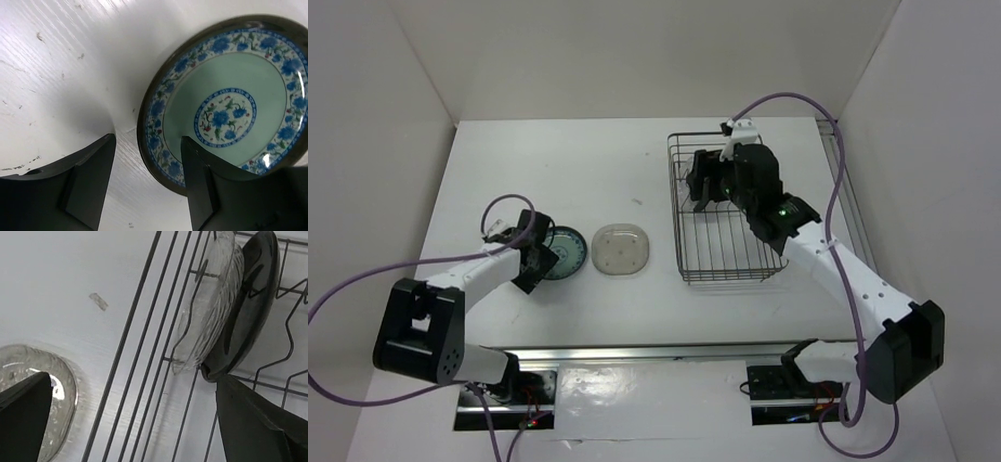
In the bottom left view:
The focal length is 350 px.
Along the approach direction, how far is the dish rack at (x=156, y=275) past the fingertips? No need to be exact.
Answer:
approximately 0.26 meters
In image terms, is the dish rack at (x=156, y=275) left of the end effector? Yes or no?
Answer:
no
